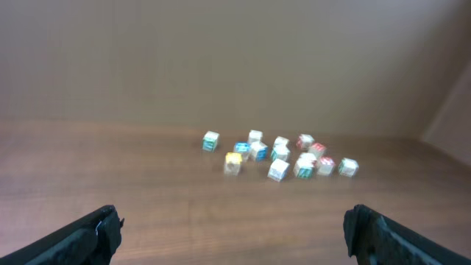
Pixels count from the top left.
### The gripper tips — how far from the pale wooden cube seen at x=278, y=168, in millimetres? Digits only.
431

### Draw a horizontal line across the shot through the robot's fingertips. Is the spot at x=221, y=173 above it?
yes

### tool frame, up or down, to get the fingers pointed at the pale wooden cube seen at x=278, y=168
down

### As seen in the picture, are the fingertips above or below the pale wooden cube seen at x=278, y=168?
below

